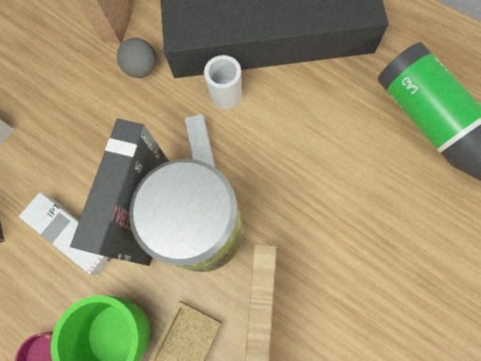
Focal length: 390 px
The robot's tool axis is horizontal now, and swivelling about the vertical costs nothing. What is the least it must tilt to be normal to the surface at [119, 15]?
0 deg

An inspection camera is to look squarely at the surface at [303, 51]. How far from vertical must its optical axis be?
90 deg

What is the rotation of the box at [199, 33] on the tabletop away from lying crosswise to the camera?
7 deg

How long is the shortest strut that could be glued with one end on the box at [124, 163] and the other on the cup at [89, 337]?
0.030 meters

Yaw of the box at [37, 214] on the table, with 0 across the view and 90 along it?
36 deg

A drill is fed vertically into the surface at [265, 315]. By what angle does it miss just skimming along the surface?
90 deg

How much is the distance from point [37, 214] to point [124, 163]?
0.151 meters

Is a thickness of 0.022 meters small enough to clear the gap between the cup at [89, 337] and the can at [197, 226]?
yep

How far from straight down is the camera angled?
16 deg

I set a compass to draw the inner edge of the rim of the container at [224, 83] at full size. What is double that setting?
0.027 meters

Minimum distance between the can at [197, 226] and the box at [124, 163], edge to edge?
0.003 meters

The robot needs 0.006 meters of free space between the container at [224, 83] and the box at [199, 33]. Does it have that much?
yep

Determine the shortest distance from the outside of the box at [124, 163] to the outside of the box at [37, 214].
0.013 meters

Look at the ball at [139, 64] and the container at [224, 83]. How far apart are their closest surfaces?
0.060 meters

